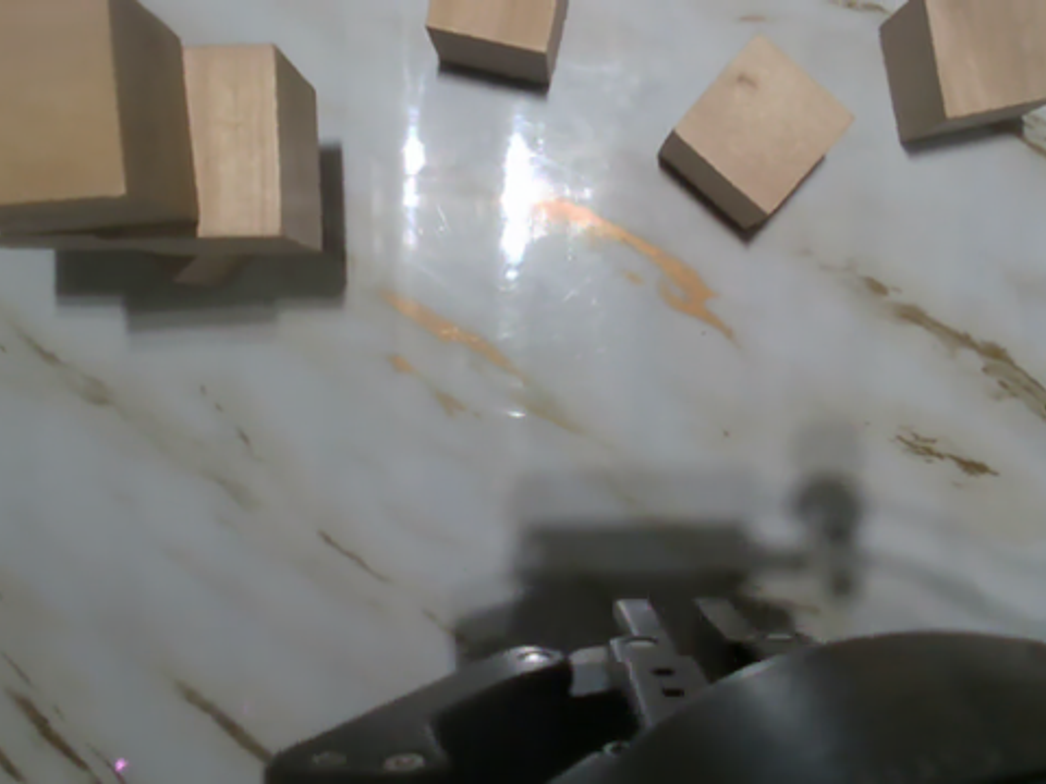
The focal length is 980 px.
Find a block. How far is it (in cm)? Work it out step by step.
Location: (759, 131)
Endpoints: (704, 192), (808, 75)
Apparent size = sqrt((808 - 704)^2 + (192 - 75)^2) = 157 px
Physical size: about 5.8 cm
Distance from the camera = focal length * physical size / apparent size = 980 * 5.8 / 157 = 36.2 cm
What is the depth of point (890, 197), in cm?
42.2
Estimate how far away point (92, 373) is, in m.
0.432
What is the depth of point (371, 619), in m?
0.435
